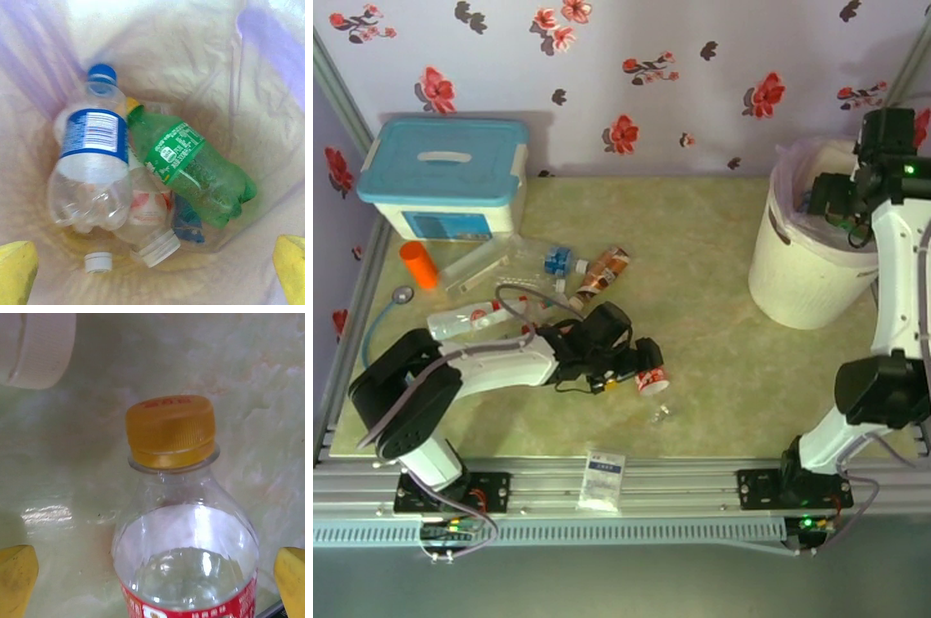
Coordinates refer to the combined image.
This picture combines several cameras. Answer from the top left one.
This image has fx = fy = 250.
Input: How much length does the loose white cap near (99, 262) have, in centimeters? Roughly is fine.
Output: 3 centimeters
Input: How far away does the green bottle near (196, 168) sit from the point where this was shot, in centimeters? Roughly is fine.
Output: 23 centimeters
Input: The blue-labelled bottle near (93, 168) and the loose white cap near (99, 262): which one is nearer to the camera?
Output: the blue-labelled bottle
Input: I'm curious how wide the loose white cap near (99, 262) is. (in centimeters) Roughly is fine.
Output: 2 centimeters
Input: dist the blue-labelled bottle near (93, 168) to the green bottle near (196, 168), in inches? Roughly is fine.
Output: 4 inches
